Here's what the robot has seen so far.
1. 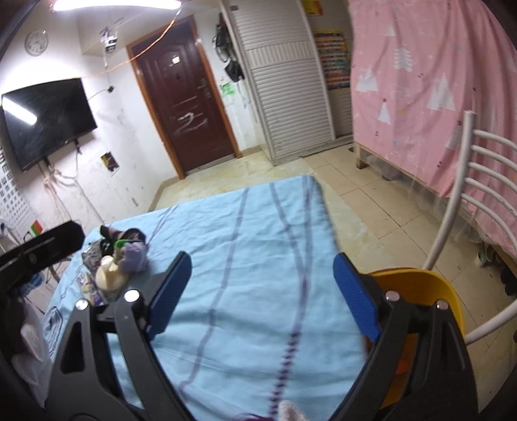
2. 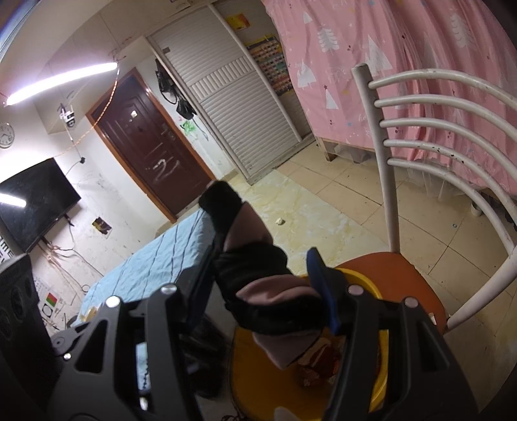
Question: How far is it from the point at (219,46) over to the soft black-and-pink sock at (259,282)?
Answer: Approximately 2.16 m.

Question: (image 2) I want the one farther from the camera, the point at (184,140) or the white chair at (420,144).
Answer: The point at (184,140).

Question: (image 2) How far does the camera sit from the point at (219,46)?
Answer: Approximately 1.48 m.

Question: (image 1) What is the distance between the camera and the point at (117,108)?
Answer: Approximately 1.68 m.

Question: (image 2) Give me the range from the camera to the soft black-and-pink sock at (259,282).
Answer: Approximately 0.08 m.

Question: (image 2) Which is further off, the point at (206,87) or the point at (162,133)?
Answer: The point at (162,133).

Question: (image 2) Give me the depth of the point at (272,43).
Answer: Approximately 1.65 m.

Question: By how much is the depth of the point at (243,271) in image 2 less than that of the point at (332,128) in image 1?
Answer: 1.88 m.

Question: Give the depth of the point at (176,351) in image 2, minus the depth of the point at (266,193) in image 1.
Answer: -0.26 m.

